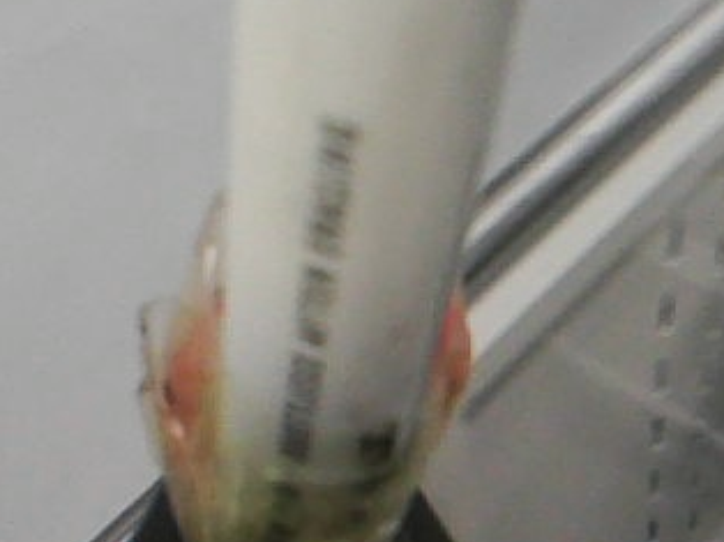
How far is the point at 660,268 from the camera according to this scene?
0.437 m

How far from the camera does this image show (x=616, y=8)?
31.2 cm

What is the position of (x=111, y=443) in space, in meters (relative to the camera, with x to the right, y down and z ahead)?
(-0.052, 0.036, 0.236)

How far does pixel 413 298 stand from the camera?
6.7cm

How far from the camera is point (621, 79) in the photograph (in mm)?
333

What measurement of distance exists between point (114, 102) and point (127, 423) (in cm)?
7.4

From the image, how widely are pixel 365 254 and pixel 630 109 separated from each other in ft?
0.952

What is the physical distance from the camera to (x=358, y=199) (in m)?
0.060

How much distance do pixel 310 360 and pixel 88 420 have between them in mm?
169

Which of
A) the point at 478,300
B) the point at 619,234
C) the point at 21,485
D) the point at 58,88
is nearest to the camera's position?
the point at 58,88

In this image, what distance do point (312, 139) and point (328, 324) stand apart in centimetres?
1.3

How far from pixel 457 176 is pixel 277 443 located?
0.96 inches

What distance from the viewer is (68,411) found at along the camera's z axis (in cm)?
22.2

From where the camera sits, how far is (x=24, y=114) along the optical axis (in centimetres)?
18.3

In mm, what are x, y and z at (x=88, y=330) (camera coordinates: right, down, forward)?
(-53, 12, 216)

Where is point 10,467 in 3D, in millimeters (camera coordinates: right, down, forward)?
(-68, 38, 217)

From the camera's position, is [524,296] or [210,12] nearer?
[210,12]

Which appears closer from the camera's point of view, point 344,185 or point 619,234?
point 344,185

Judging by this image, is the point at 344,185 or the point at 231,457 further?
the point at 231,457

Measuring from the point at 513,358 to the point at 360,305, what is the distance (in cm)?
28.9

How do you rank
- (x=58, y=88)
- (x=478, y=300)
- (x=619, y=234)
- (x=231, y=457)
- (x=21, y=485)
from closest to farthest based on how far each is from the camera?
(x=231, y=457) → (x=58, y=88) → (x=21, y=485) → (x=478, y=300) → (x=619, y=234)

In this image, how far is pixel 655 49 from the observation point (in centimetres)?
34.1

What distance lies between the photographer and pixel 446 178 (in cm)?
6.1
